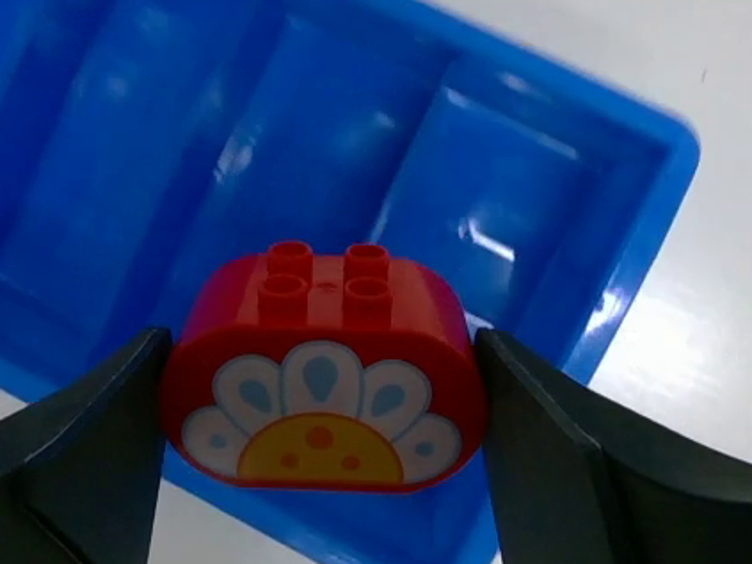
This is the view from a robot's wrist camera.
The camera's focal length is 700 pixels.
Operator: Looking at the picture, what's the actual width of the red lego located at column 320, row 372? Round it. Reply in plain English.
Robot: The red lego located at column 320, row 372: about 6 cm.
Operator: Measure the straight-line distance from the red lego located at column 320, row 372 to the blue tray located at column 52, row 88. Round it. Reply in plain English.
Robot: ~25 cm
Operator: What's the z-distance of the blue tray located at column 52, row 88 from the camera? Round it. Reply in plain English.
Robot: About 32 cm.
